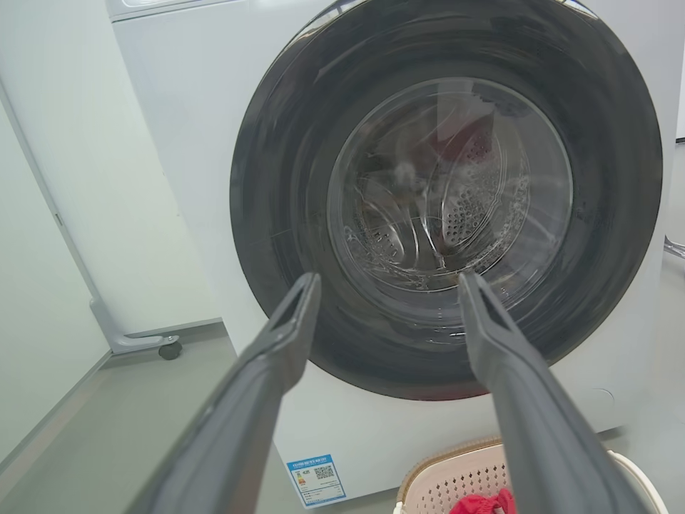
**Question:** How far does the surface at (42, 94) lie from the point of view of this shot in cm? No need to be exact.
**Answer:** Depth: 100 centimeters.

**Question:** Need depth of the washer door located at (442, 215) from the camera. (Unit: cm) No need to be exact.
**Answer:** The depth is 45 centimeters.

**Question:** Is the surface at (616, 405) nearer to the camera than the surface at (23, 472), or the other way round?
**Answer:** That's the surface at (616, 405).

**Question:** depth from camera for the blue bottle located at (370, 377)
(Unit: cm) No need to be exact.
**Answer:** This image doesn't seem to have a blue bottle in it.

